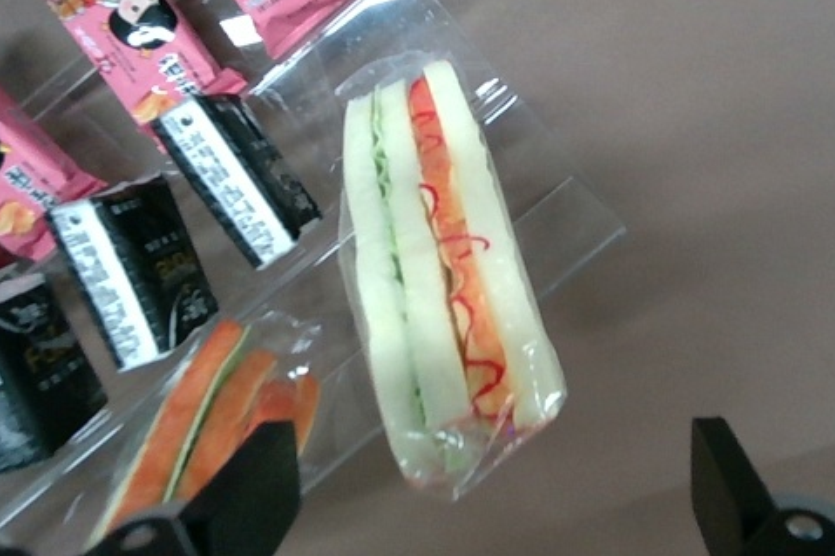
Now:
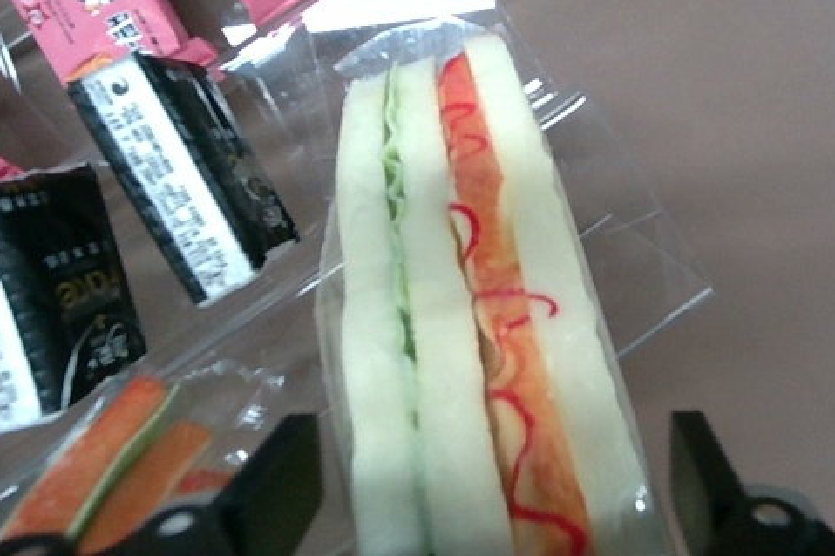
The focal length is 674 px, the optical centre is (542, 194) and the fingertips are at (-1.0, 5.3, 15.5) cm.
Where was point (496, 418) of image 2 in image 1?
[454, 312]
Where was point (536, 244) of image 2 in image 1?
[475, 206]
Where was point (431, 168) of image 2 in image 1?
[406, 160]
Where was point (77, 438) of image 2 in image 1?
[186, 366]
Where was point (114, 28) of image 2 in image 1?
[164, 68]
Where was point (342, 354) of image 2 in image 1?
[358, 284]
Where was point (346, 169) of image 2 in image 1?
[349, 166]
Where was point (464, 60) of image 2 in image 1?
[424, 81]
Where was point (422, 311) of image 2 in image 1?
[406, 253]
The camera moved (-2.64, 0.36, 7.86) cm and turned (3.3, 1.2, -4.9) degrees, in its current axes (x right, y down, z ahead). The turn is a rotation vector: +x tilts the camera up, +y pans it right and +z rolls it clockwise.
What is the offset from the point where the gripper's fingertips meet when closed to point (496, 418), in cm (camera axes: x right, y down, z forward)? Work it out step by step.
Same point in image 1: (454, 312)
Lens distortion: small
Without the rotation = (454, 312) rotated by (-3.3, -1.2, 4.9) degrees = (427, 344)
Disparity in y = 344 - 418 = -74 px
Pixels from centre = 344 - 194 = 150 px
Depth = (focal length * move down - pixels from centre * move ahead) / disparity = (674 * 0.36 - 150 * 7.86) / (-74) = (242.64 - 1179) / (-74) = -936.36 / (-74) = 12.7 cm
Right of the camera = (x - centre x) * depth / focal length = (496 - 542) * 12.7 / 674 = -0.9 cm
Down from the camera = (y - centre y) * depth / focal length = (418 - 194) * 12.7 / 674 = 4.2 cm
From the fingertips = (right, down, depth) - fingertips = (-0.9, 4.2, 12.7) - (-1.0, 5.3, 15.5) = (0.1, -1.1, -2.8) cm
Between the fingers? maybe
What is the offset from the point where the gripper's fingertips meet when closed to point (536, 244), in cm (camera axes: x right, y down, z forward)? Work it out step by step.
Same point in image 1: (475, 206)
Lens distortion: small
Without the rotation = (475, 206) rotated by (-3.3, -1.2, 4.9) degrees = (458, 239)
Disparity in x = 458 - 536 = -78 px
Pixels from centre = 458 - 542 = -84 px
Depth = (focal length * move right - pixels from centre * move ahead) / disparity = (674 * (-2.64) - (-84) * 7.86) / (-78) = (-1779.36 - (-660.24)) / (-78) = -1119.12 / (-78) = 14.3 cm
Right of the camera = (x - centre x) * depth / focal length = (536 - 542) * 14.3 / 674 = -0.1 cm
Down from the camera = (y - centre y) * depth / focal length = (244 - 194) * 14.3 / 674 = 1.1 cm
From the fingertips = (right, down, depth) - fingertips = (-0.1, 1.1, 14.3) - (-1.0, 5.3, 15.5) = (0.9, -4.2, -1.2) cm
Between the fingers? no
